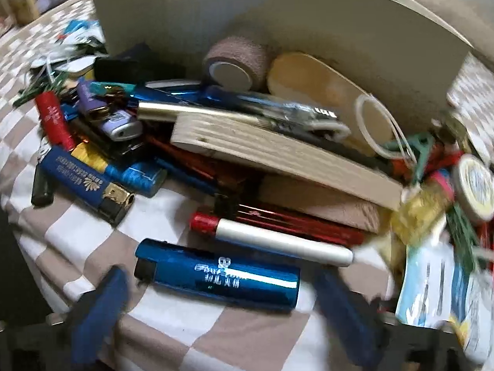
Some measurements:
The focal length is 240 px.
I'm wondering whether the blue lighter at pixel [220, 275] is less wide than 50 millimetres.
[A] Yes [B] No
A

How far back from the lens is the blue lighter at pixel [220, 275]?
[A] 588 millimetres [B] 186 millimetres [C] 105 millimetres [D] 331 millimetres
C

